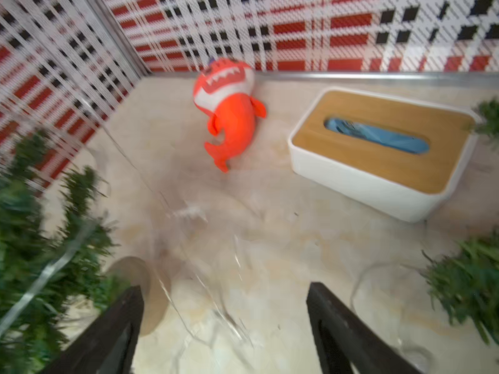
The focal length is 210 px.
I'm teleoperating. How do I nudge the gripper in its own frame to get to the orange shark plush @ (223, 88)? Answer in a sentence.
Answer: In the end effector's own frame, reaching the orange shark plush takes a move of 0.001 metres to the left, 0.062 metres up and 0.350 metres forward.
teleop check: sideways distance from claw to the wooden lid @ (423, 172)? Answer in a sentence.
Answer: To line the gripper up with the wooden lid @ (423, 172), it needs to move 0.215 metres to the right.
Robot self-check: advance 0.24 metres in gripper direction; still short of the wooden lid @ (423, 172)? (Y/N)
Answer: N
